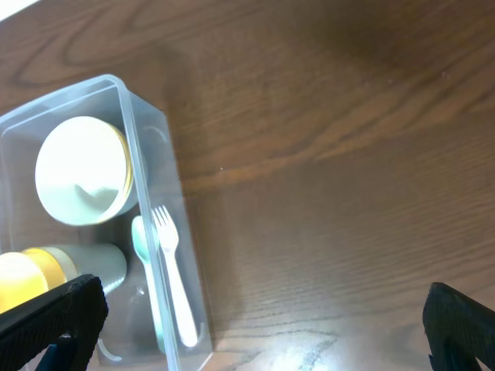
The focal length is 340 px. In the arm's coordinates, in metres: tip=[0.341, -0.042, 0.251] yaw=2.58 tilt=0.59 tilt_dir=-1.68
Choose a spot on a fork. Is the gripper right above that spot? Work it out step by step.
Fork: at (167, 232)
Going straight down, the gripper lands at: (332, 242)
Error right in the image ≈ -0.188 m
Error up in the image ≈ 0.007 m
Image right, in the arm's axes = (cos(yaw), sin(yaw)) = (cos(2.58), sin(2.58)) = (-0.846, 0.533)
Image up, in the arm's axes = (-sin(yaw), cos(yaw)) = (-0.533, -0.846)
Move = error right × image right + error up × image up = -0.188 × (-0.846, 0.533) + 0.007 × (-0.533, -0.846) = (0.155, -0.106) m
Target = tip + move = (0.341, -0.042) + (0.155, -0.106) = (0.496, -0.148) m
Length of the move = √(0.155² + (-0.106)²) = 0.188 m
Lined up (within 0.02 m)? 0.188 ≥ 0.02, so no
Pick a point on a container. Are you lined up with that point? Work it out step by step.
Container: at (99, 98)
Going straight down, the gripper lands at: (332, 242)
Error right in the image ≈ -0.220 m
Error up in the image ≈ 0.143 m
Image right, in the arm's axes = (cos(yaw), sin(yaw)) = (cos(2.58), sin(2.58)) = (-0.846, 0.533)
Image up, in the arm's axes = (-sin(yaw), cos(yaw)) = (-0.533, -0.846)
Move = error right × image right + error up × image up = -0.220 × (-0.846, 0.533) + 0.143 × (-0.533, -0.846) = (0.110, -0.238) m
Target = tip + move = (0.341, -0.042) + (0.110, -0.238) = (0.451, -0.280) m
Length of the move = √(0.110² + (-0.238)²) = 0.262 m
Lined up (within 0.02 m)? 0.262 ≥ 0.02, so no
